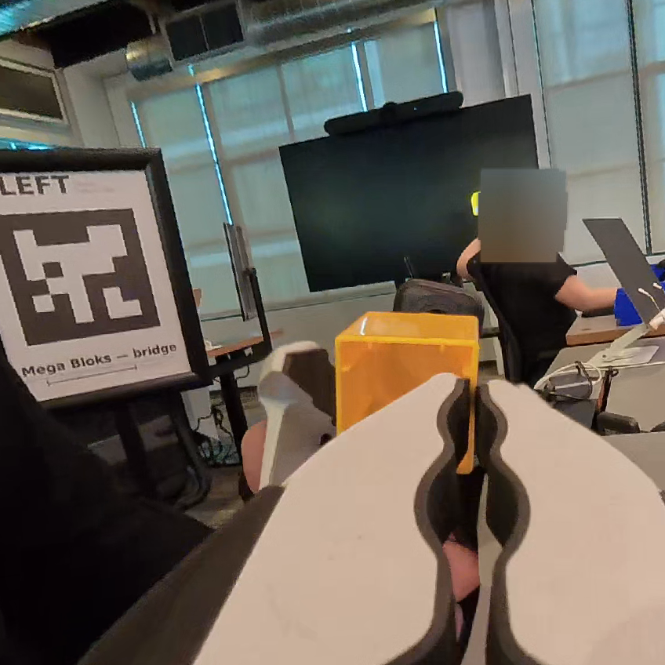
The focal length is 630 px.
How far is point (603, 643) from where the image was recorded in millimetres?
63

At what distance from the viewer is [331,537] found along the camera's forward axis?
8.5 cm

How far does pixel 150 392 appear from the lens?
920 mm

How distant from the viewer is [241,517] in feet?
0.302

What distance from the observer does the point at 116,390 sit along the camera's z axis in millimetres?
901

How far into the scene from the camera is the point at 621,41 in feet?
15.309

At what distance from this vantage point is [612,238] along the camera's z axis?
5.102ft
